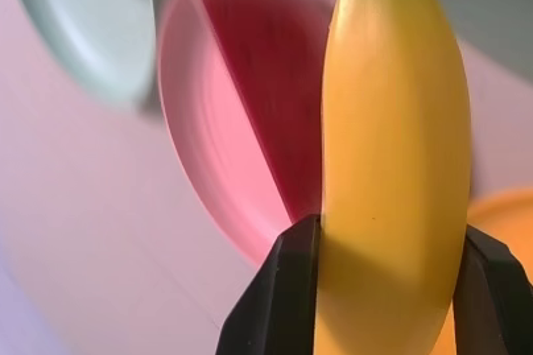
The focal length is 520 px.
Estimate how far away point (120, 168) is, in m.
0.46
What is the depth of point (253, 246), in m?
0.34
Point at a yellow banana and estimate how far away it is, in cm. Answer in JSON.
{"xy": [397, 157], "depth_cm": 10.3}
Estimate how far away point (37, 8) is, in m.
0.40
